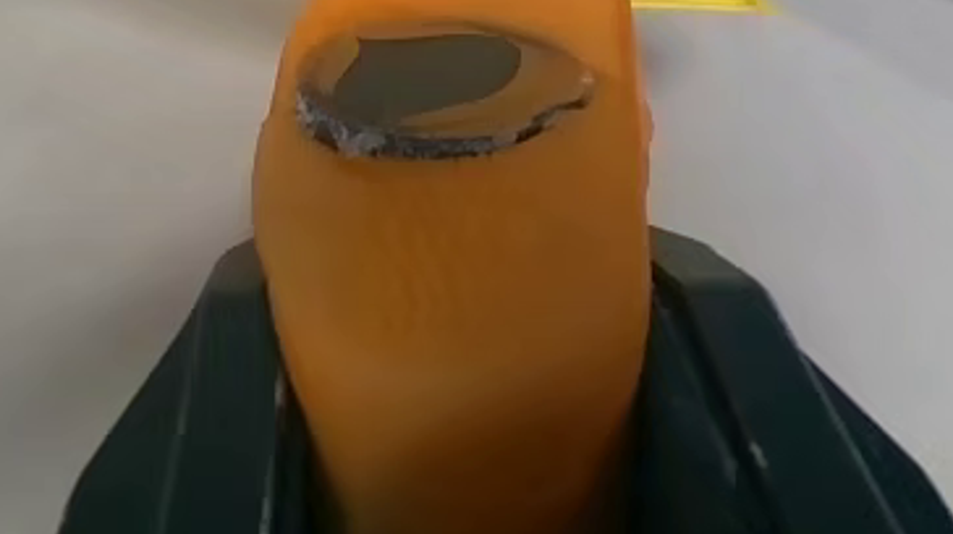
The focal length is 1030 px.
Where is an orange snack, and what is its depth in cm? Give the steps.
Pixel: (454, 140)
Edges: (276, 318), (647, 318)
Size in the image = 647 − 276 = 371 px
Real size ≈ 2.4 cm
Depth = focal length × real size / size in the image = 1030 × 2.4 / 371 = 6.7 cm
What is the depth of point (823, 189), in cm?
14.4
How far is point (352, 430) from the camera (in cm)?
6.3
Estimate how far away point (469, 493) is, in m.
0.062
